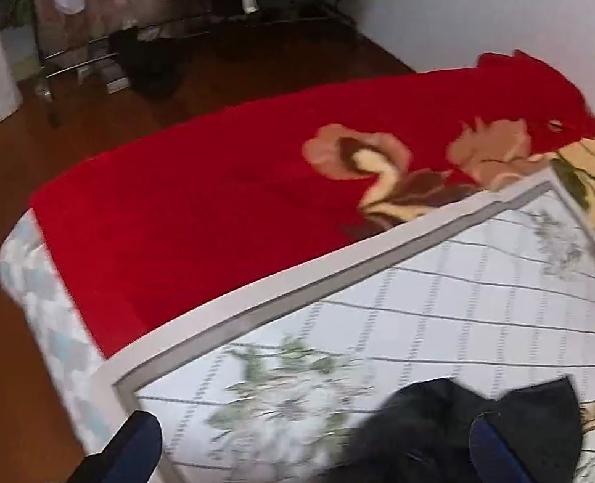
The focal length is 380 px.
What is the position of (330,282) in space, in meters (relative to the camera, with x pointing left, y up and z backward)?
(-0.035, -0.043, -0.401)

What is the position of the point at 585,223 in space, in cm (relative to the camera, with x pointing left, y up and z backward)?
(-57.1, 6.0, -60.3)

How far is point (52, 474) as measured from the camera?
0.547 meters

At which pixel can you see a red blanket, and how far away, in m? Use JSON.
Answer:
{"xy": [247, 182], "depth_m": 0.446}

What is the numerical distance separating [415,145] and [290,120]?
0.629 ft

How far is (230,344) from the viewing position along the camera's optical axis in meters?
0.340

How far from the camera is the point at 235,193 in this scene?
0.433 m

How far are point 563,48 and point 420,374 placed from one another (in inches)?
47.37

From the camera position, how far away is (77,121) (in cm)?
104.4

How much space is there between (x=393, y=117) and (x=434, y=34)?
3.395ft

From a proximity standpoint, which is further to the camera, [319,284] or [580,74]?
[580,74]

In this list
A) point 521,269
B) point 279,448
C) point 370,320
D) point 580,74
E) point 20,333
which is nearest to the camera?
point 279,448

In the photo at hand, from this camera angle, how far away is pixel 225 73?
127.7 centimetres

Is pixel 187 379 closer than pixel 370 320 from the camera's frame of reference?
Yes

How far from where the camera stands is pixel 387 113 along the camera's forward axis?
578mm

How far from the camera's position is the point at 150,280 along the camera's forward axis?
35.8 centimetres

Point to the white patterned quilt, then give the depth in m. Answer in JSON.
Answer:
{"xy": [371, 317], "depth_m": 0.391}

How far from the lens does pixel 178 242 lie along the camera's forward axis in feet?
1.265

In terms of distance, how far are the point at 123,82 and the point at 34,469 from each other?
1.168m
